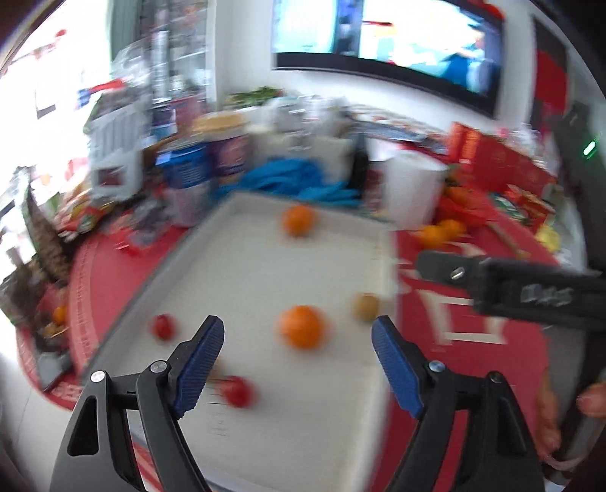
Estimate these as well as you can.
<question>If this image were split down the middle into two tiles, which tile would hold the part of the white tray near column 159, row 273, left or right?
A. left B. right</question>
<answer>A</answer>
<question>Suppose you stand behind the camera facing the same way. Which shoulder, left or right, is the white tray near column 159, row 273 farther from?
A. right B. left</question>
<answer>A</answer>
